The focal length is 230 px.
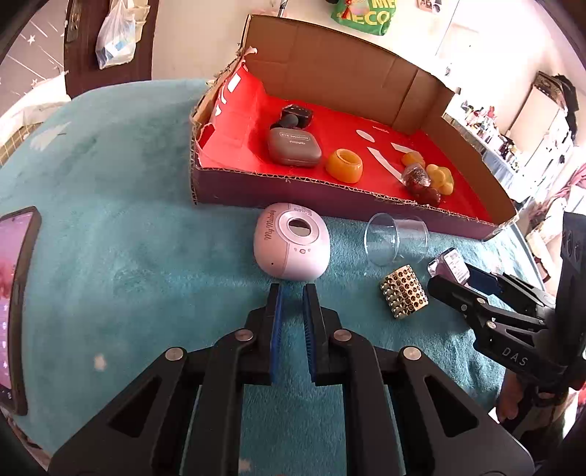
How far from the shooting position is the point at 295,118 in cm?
23.7

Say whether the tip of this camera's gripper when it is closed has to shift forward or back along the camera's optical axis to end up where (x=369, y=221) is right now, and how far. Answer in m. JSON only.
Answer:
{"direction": "forward", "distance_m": 0.045}

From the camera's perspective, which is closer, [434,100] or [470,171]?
[470,171]

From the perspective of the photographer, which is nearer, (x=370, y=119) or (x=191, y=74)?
(x=370, y=119)

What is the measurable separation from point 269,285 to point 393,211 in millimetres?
104

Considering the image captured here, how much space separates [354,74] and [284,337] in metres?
0.373

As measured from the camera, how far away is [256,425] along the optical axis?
0.079m

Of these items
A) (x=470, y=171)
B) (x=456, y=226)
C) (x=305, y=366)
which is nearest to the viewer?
(x=305, y=366)

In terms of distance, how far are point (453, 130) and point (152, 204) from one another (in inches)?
17.03

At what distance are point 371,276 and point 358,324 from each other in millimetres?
39

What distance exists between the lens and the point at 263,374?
0.063m

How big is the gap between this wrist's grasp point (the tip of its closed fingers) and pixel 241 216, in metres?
0.063

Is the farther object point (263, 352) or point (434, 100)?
point (434, 100)

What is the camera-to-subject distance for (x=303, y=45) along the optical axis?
0.247m

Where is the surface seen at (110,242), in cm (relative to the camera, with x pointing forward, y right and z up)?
(11.4, -11.8, -0.5)

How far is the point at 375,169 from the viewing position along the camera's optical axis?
0.239 meters

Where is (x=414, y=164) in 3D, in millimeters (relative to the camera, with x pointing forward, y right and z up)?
(225, 142, 80)

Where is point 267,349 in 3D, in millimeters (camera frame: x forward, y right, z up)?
(73, -8, -41)

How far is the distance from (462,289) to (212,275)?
171 millimetres

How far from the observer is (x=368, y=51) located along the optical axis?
251mm

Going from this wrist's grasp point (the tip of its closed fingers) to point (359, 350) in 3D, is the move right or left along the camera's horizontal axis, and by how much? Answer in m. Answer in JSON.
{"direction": "right", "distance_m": 0.024}

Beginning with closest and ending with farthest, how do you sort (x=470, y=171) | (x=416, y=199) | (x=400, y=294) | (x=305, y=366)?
(x=305, y=366)
(x=400, y=294)
(x=416, y=199)
(x=470, y=171)

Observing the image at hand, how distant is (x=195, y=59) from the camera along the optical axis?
3.090 feet

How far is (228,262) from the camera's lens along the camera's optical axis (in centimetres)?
13.1

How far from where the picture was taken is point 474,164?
0.814ft

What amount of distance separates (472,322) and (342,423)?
4.32 inches

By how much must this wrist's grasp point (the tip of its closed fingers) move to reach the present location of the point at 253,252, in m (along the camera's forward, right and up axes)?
(0.009, -0.023, 0.023)
